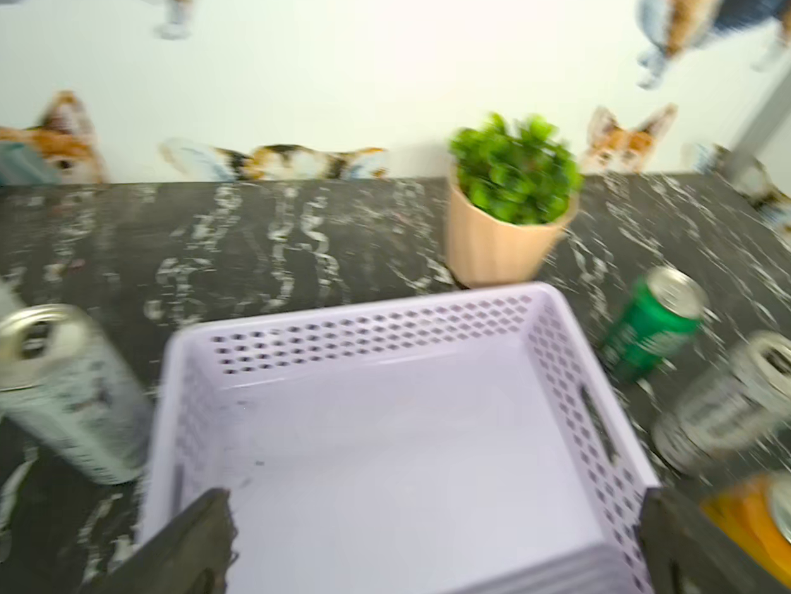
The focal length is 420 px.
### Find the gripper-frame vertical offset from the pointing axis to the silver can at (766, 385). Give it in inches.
down by 4.9 in

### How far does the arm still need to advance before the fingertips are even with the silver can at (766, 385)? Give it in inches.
~7.1 in

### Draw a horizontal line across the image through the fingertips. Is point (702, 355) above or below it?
above

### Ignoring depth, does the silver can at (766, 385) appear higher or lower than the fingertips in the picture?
higher

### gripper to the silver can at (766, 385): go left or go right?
right

